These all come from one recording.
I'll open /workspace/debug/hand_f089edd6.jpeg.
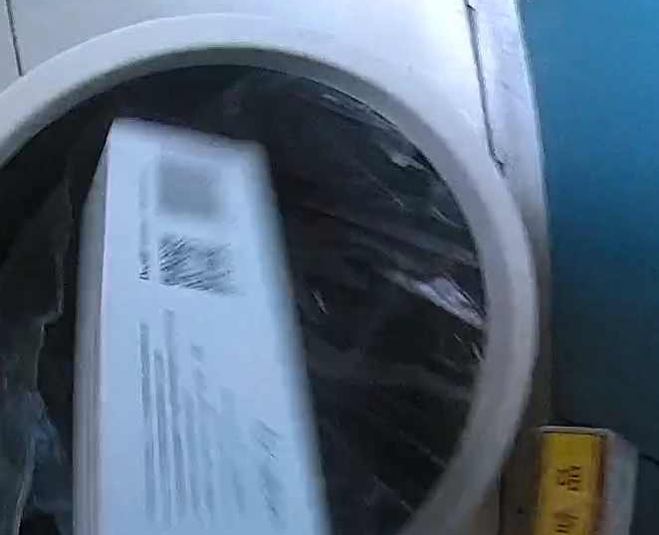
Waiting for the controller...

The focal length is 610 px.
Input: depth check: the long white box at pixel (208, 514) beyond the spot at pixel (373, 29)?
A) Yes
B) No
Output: B
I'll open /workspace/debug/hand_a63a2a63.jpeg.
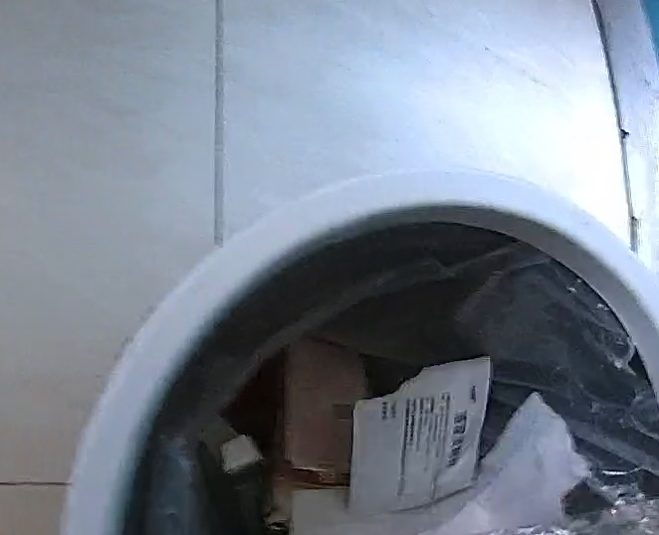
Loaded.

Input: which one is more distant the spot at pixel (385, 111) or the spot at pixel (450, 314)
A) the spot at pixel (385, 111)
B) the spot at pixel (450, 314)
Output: A
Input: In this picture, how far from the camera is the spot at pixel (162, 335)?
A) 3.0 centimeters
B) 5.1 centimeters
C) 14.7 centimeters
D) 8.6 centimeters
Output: C
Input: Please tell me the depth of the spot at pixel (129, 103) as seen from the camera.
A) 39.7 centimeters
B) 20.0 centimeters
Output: A
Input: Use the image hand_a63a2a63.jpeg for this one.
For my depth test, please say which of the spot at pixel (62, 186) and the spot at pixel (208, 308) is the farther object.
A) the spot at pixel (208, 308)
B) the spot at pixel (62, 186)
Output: B
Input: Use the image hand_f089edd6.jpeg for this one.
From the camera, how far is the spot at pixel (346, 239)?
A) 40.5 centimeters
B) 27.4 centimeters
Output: B
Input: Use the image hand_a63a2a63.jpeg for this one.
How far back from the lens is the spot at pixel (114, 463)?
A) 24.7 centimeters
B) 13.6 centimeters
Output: B
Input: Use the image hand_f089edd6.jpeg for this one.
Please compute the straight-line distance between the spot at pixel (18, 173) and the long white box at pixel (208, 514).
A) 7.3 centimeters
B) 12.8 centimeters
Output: B
